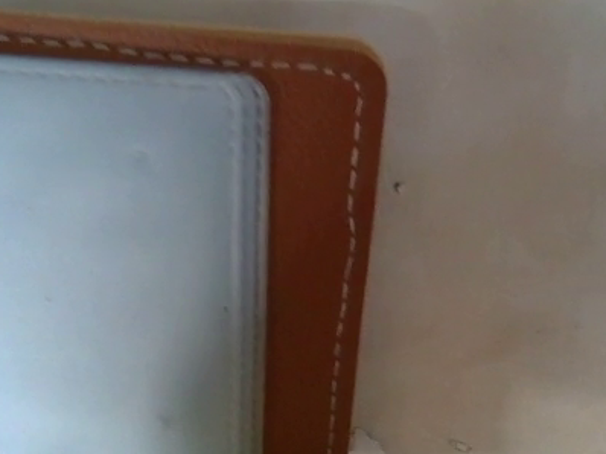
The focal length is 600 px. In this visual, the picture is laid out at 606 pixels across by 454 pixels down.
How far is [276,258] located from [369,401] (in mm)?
30

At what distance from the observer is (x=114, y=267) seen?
0.089m

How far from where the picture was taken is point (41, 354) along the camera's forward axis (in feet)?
0.309

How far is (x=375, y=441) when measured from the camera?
99 mm

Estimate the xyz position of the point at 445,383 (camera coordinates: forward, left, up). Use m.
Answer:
(0.095, -0.023, -0.026)

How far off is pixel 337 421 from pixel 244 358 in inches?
0.72

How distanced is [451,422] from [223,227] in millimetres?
50

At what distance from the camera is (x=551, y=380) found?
0.094 m

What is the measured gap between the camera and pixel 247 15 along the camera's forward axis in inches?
3.19

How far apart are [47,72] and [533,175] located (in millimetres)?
68

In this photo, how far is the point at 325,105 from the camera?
0.080m

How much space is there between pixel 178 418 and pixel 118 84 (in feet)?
0.169

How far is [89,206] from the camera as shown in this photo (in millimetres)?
87

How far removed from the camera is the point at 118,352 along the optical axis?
0.093 metres

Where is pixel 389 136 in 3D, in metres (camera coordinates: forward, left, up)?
(0.085, -0.012, 0.013)

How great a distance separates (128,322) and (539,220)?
0.064 metres

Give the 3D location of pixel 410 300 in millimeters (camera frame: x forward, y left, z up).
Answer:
(91, -17, -11)

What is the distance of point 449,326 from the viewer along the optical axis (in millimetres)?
92
